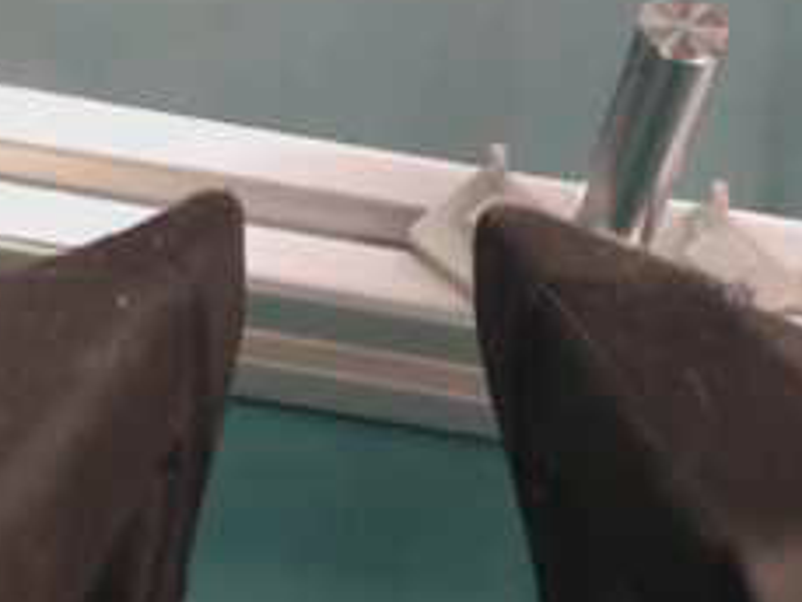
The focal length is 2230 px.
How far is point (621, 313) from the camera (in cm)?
11.6
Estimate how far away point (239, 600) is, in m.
0.320
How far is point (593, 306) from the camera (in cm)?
12.0
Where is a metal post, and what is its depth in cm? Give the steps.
Position in the image: (660, 103)
Endpoints: (612, 104), (695, 131)
Size in the image = √((695 - 612)² + (131 - 104)²) = 87 px
Real size ≈ 1.2 cm
Depth = focal length · real size / size in the image = 2230 · 1.2 / 87 = 30.8 cm
